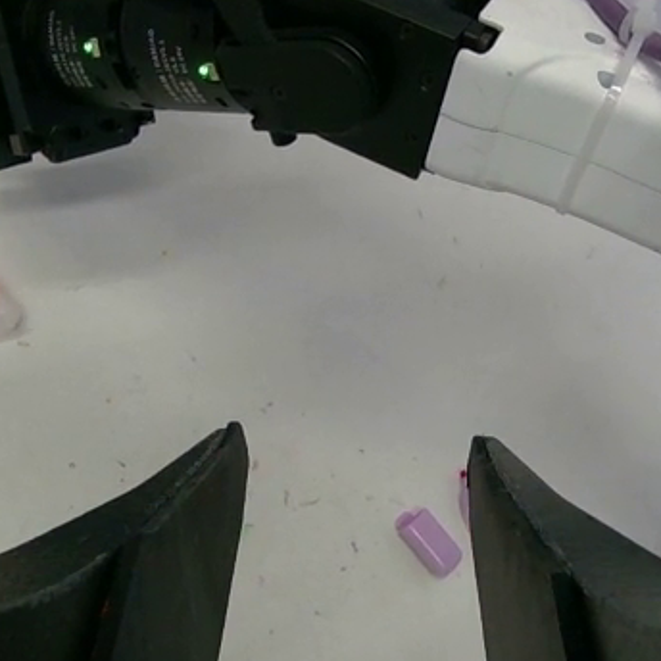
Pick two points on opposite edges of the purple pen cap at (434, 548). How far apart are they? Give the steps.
Physical size ≈ 4.6 cm
Opposite edges: (406, 513), (452, 569)
Apparent size = √((452 − 406)² + (569 − 513)²) = 72 px
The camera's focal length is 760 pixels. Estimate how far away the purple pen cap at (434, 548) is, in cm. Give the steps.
Depth = focal length × physical size / apparent size = 760 × 4.6 / 72 = 48.6 cm
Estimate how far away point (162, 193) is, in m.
0.506
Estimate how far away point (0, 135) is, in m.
0.339
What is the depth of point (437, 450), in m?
0.524
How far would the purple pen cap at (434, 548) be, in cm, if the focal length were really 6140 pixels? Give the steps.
Depth = focal length × physical size / apparent size = 6140 × 4.6 / 72 = 392.3 cm
